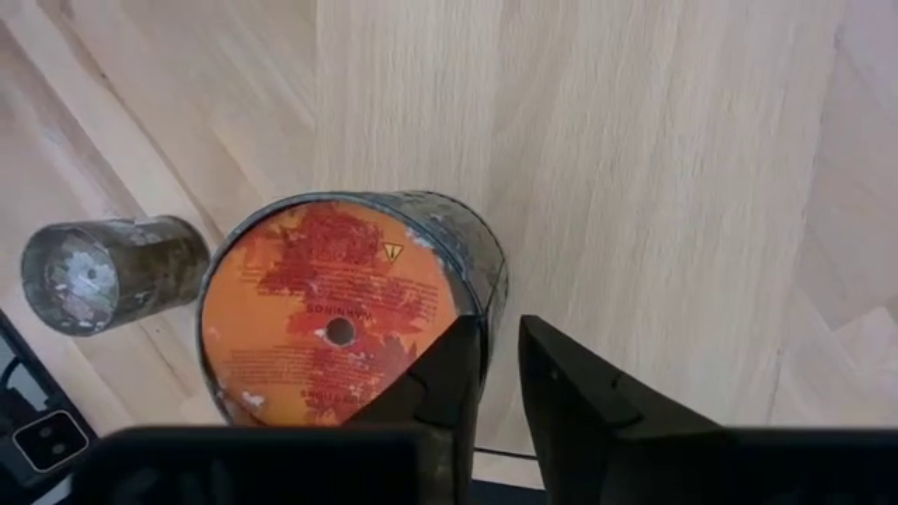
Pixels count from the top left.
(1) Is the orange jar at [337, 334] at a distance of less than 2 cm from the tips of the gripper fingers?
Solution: no
